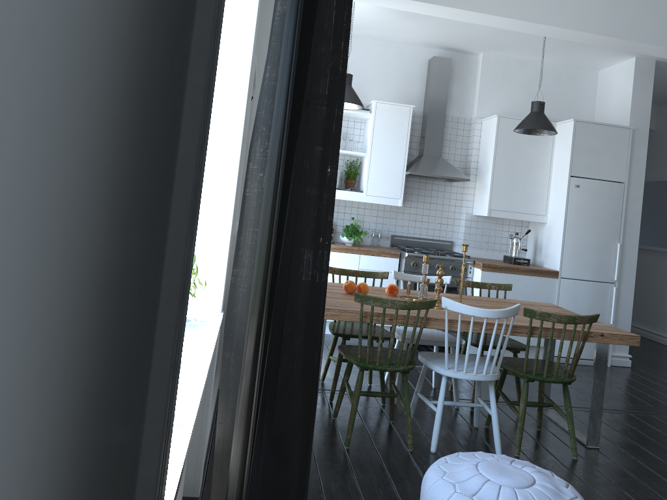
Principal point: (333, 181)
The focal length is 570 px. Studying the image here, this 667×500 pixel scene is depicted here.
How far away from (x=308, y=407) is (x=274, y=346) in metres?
0.14

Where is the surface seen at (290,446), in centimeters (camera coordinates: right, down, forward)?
(-4, 21, 46)

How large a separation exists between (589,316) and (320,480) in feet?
5.66

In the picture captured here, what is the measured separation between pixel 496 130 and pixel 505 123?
123 mm

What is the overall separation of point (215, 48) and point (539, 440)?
3.47 m

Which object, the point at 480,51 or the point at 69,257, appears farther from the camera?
the point at 480,51

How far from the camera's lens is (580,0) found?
4.13 meters

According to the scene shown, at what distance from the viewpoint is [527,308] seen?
3.20 m

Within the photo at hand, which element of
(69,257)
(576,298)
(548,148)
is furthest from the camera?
(548,148)

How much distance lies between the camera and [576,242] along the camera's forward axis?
557cm

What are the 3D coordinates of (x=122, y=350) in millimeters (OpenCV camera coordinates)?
(-203, 162, 550)

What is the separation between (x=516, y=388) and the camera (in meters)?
3.96

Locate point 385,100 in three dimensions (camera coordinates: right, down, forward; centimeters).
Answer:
(57, -88, 622)

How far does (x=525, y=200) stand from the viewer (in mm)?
5862

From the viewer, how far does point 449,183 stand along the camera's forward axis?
20.7 ft

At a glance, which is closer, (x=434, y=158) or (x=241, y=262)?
(x=241, y=262)

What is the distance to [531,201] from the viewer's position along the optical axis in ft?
19.3

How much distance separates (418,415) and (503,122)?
325 centimetres

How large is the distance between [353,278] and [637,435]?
2.68m

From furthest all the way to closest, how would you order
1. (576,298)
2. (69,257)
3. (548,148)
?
1. (548,148)
2. (576,298)
3. (69,257)

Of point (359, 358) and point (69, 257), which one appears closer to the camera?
point (69, 257)

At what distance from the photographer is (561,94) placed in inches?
250

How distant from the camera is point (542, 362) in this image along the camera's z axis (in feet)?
11.8
